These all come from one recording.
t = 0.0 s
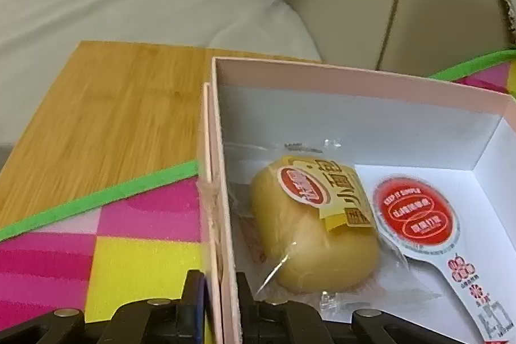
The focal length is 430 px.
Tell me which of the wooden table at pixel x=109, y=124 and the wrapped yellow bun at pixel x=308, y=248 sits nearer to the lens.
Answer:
The wrapped yellow bun.
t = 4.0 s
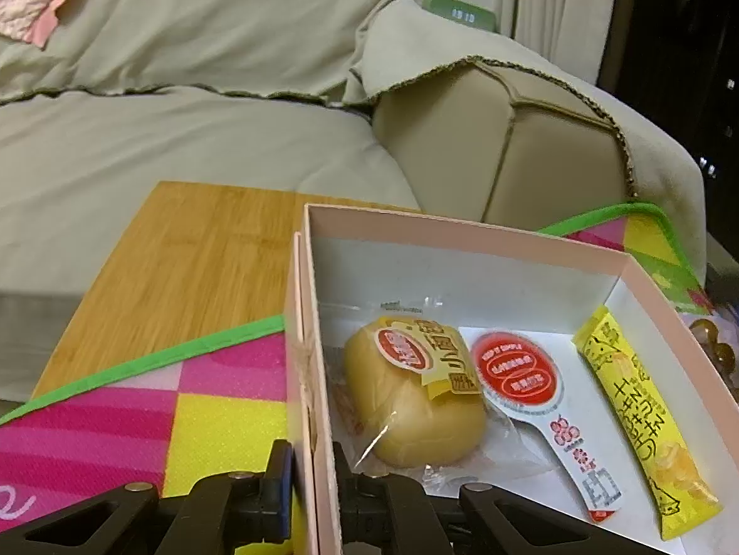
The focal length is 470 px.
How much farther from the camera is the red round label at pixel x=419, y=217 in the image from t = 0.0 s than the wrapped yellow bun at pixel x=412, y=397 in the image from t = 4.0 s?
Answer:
1.5 inches.
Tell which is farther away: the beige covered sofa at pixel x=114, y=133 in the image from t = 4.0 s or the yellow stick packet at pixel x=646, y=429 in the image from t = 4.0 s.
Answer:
The beige covered sofa.
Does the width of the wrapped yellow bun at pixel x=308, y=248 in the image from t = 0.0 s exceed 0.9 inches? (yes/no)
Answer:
Yes.
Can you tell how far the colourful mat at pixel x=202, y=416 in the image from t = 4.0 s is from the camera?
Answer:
7.5 inches.
